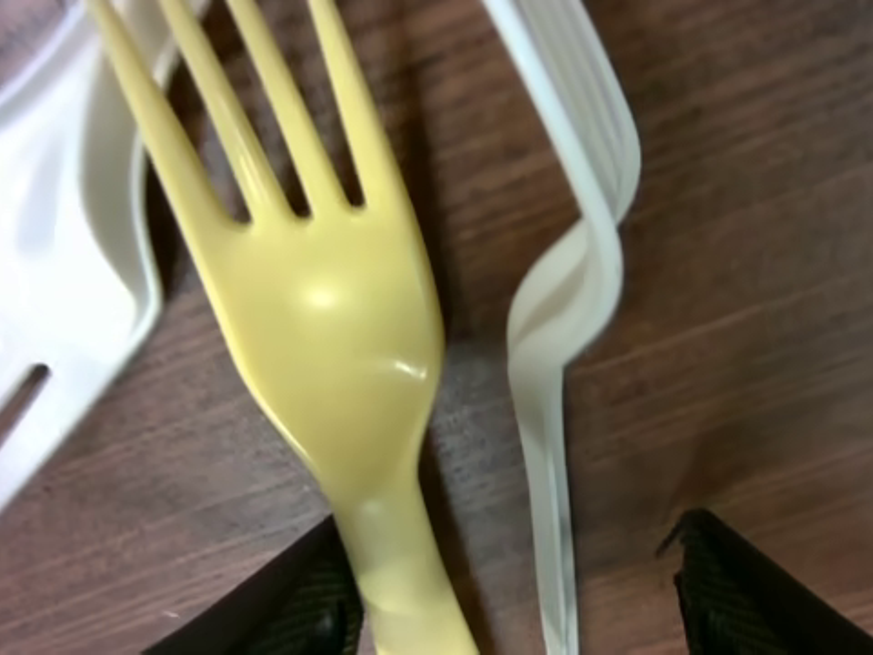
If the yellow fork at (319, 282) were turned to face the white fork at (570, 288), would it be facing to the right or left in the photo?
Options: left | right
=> right
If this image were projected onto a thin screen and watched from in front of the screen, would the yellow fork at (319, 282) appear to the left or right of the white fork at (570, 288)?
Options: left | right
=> left
